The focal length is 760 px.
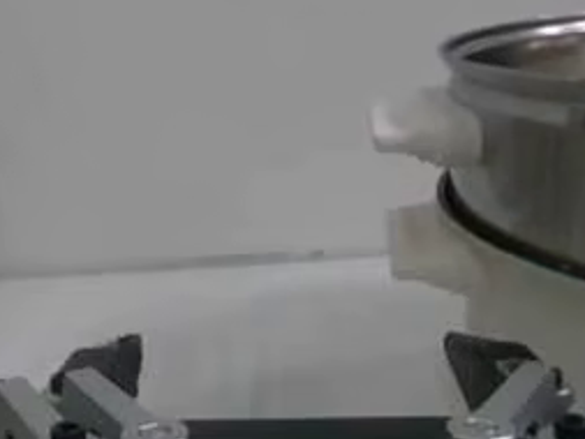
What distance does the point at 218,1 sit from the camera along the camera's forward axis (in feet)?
2.071

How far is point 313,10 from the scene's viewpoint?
63.4 centimetres

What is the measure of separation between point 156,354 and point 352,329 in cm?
14.5

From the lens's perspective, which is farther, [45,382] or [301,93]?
[301,93]

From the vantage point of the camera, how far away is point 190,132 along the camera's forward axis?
66.9 centimetres

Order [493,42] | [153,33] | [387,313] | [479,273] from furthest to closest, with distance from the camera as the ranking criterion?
[153,33], [387,313], [493,42], [479,273]

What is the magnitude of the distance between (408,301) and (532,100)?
0.338 meters

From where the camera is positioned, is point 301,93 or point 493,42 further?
point 301,93

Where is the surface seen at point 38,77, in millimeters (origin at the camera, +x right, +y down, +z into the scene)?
(-225, -125, 652)

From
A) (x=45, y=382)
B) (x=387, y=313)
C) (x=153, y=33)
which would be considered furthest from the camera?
(x=153, y=33)

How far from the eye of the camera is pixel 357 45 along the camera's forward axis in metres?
0.643

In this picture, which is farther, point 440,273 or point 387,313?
point 387,313

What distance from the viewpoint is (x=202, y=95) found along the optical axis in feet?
2.158

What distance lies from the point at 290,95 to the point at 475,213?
1.125 feet

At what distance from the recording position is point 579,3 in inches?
24.79

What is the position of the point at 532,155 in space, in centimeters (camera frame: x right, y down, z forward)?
(9.1, -2.5, 29.2)

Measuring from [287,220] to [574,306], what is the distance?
1.378ft

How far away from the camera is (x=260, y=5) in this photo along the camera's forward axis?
2.075ft

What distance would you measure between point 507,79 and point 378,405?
25.2cm

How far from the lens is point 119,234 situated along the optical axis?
27.55 inches

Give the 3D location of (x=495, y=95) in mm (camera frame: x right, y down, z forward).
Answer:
(81, -50, 305)

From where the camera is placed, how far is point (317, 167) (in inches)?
26.72

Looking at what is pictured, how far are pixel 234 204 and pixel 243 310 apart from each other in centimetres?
11.8
